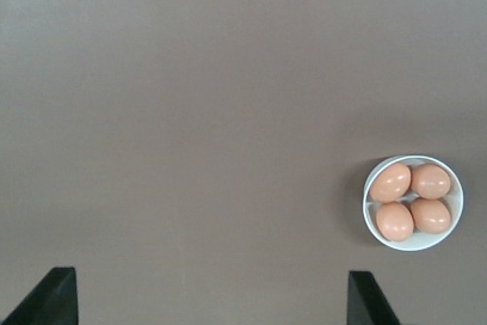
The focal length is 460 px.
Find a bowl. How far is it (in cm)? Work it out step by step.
Location: (423, 240)
Opposite edges: (363, 203), (462, 203)
Span in pixels = 462 - 363 = 99 px
Actual span ≈ 11.5 cm
Distance = focal length × actual span / span in pixels = 460 × 11.5 / 99 = 53.4 cm
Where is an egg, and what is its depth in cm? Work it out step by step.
Location: (393, 216)
Opposite edges: (394, 202), (394, 240)
Span in pixels = 240 - 202 = 38 px
Actual span ≈ 4.4 cm
Distance = focal length × actual span / span in pixels = 460 × 4.4 / 38 = 53.3 cm
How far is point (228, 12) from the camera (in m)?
0.553
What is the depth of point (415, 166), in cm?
56.3
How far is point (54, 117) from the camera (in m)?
0.579
